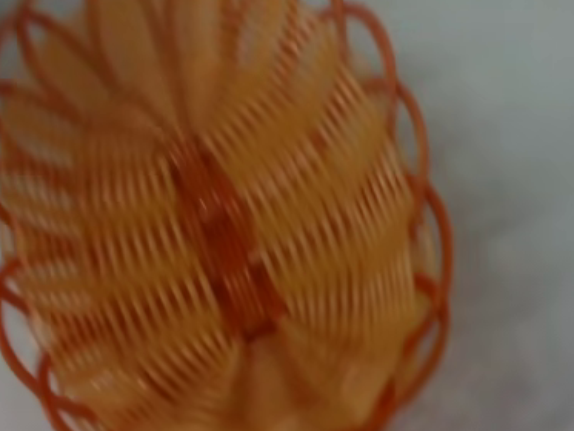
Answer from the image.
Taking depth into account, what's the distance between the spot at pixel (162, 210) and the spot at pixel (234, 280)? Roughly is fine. Approximately 35 millimeters.
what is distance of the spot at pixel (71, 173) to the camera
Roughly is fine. Approximately 288 millimeters.
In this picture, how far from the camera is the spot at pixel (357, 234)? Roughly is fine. Approximately 262 millimeters.
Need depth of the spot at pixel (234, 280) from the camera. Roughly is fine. Approximately 271 millimeters.
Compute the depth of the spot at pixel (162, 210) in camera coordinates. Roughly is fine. Approximately 286 millimeters.
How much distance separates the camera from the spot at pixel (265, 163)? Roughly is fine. Approximately 286 millimeters.
